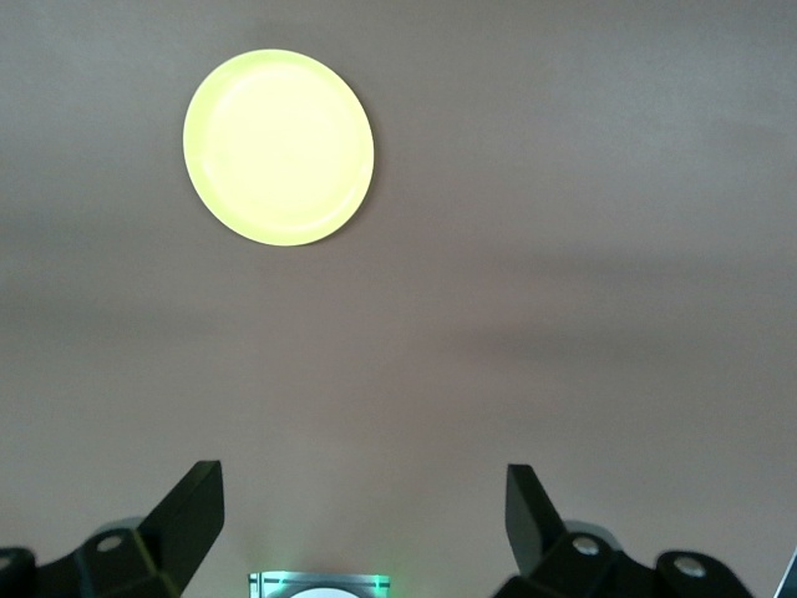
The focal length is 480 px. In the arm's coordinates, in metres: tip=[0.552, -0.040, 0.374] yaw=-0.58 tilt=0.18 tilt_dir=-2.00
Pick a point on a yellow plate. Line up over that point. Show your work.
Yellow plate: at (278, 140)
Going straight down, the gripper lands at: (378, 254)
Error right in the picture ~ -0.098 m
Error up in the picture ~ 0.120 m
Picture right, in the arm's axes = (cos(yaw), sin(yaw)) = (cos(-0.58), sin(-0.58)) = (0.836, -0.548)
Picture up, in the arm's axes = (-sin(yaw), cos(yaw)) = (0.548, 0.836)
Move = error right * picture right + error up * picture up = -0.098 * (0.836, -0.548) + 0.120 * (0.548, 0.836) = (-0.016, 0.154) m
Goal = tip + move = (0.552, -0.040) + (-0.016, 0.154) = (0.536, 0.114) m
Length of the move = sqrt((-0.016)**2 + 0.154**2) = 0.155 m
Lined up before moving (within 0.02 m)? 0.155 >= 0.02, so no
